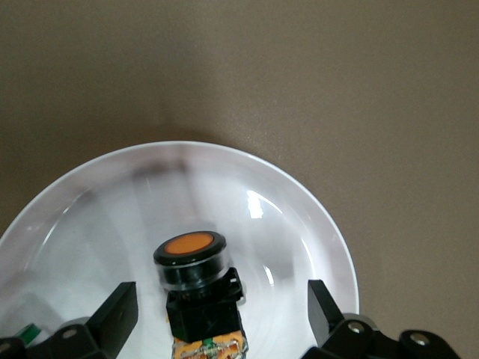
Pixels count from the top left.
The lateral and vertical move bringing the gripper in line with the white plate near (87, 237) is 68 millimeters to the left and 33 millimeters up.
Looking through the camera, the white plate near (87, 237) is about 146 millimeters away.
